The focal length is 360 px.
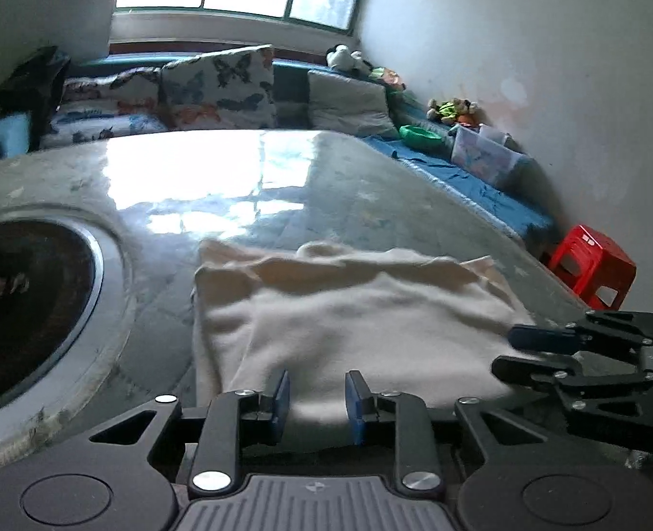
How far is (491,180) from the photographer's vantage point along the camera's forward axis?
1819mm

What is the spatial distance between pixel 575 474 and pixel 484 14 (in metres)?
2.61

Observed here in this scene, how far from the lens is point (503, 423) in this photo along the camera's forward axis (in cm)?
8.1

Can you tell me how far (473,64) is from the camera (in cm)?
196.0

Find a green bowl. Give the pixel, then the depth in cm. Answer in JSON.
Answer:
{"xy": [419, 135], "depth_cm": 199.6}

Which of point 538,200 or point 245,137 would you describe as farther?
point 538,200

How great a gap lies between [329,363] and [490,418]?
0.10 m

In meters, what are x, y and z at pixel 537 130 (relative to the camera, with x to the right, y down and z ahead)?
(1.239, -0.810, 1.731)

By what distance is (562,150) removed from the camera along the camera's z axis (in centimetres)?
163.3

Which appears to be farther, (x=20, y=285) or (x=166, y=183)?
(x=166, y=183)

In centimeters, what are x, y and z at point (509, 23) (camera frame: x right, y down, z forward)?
(115.0, -153.7, 164.1)

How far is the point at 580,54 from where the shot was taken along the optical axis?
136.0 centimetres

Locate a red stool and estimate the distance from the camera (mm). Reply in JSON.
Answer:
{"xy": [590, 265], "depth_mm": 1141}

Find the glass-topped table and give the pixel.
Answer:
(219, 183)

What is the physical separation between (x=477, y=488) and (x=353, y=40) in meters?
3.36

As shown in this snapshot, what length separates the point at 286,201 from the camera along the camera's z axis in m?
0.38

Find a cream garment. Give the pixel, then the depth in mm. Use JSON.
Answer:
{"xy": [363, 319], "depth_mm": 217}

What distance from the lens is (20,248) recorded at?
232 millimetres

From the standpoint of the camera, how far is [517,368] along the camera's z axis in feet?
0.63

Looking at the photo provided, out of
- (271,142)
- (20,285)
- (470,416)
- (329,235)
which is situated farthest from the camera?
(271,142)

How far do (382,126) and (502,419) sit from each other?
7.320ft

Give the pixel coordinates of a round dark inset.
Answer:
(1,309)
